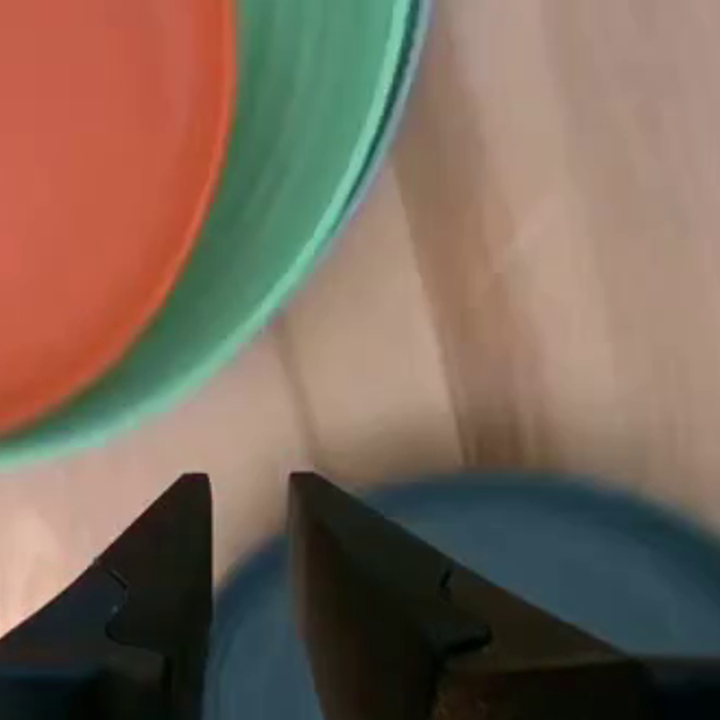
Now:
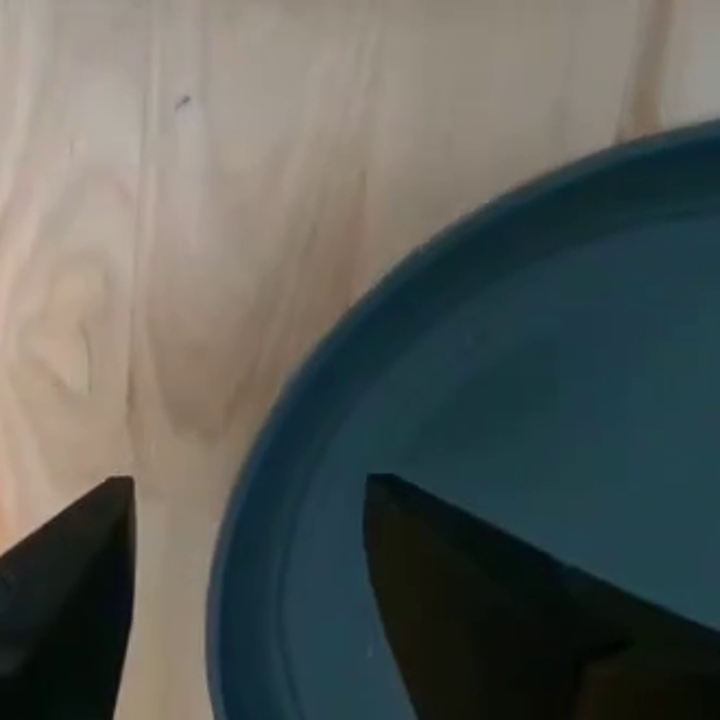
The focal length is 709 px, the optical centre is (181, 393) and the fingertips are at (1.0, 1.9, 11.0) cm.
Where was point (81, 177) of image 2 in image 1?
[35, 570]
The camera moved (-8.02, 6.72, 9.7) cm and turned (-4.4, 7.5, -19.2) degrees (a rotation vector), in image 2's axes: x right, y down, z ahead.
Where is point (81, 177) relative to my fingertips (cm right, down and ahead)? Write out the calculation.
Same point in image 1: (35, 570)
Lens distortion: small
Corrected for the turn = (35, 570) rotated by (4.4, -7.5, 19.2) degrees = (-104, 445)
Parallax in y = 445 - 177 = 268 px
Pixels from centre = 445 - 393 = 52 px
Depth = (focal length * move down - pixels from centre * move ahead) / parallax = (709 * 6.72 - 52 * 9.7) / 268 = (4764.48 - 504.4) / 268 = 4260.08 / 268 = 15.9 cm
Right of the camera = (x - centre x) * depth / focal length = (81 - 181) * 15.9 / 709 = -2.2 cm
Down from the camera = (y - centre y) * depth / focal length = (177 - 393) * 15.9 / 709 = -4.8 cm
Offset = (right, down, depth) - fingertips = (-2.2, -4.8, 15.9) - (1.0, 1.9, 11.0) = (-3.2, -6.7, 4.9) cm
Between the fingers? no
